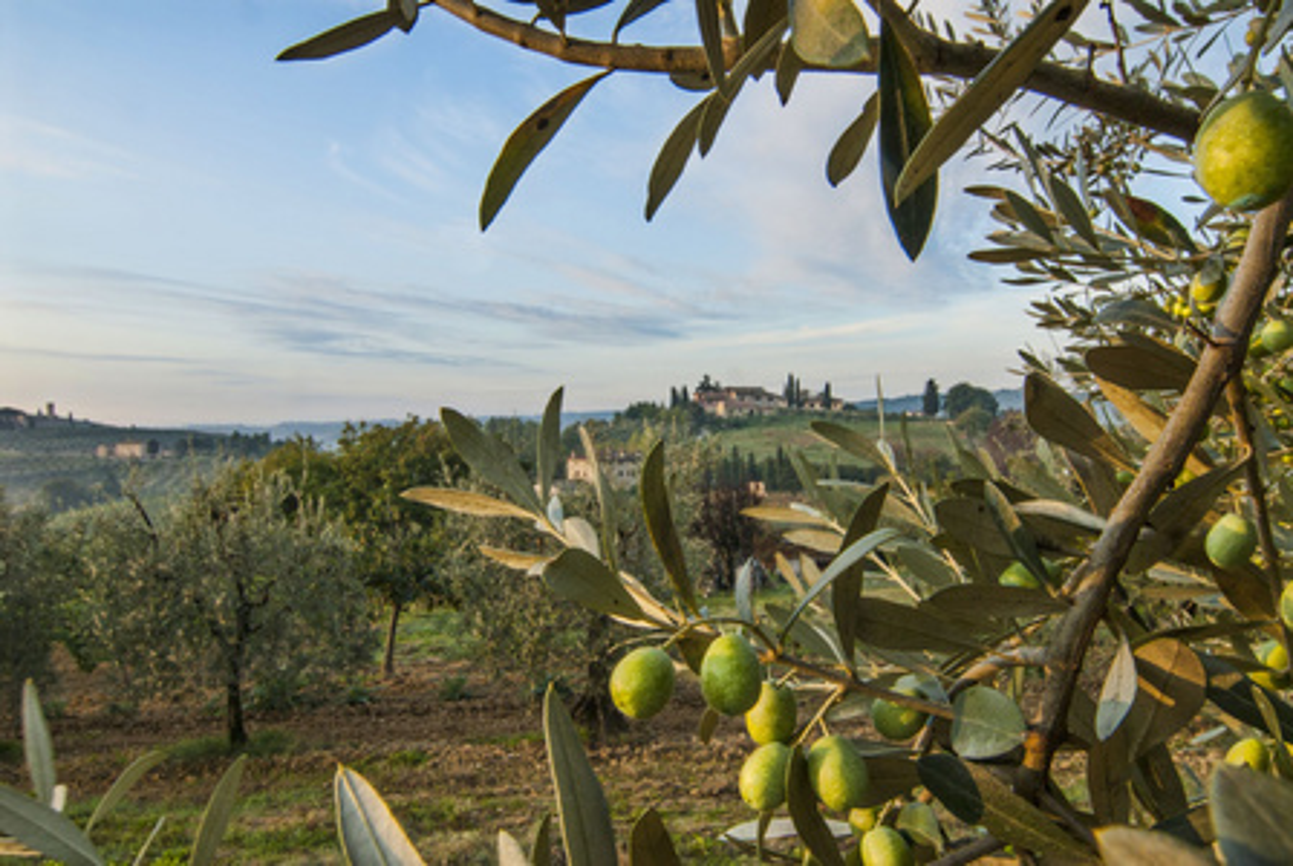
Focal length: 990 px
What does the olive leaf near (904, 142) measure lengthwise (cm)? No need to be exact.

7

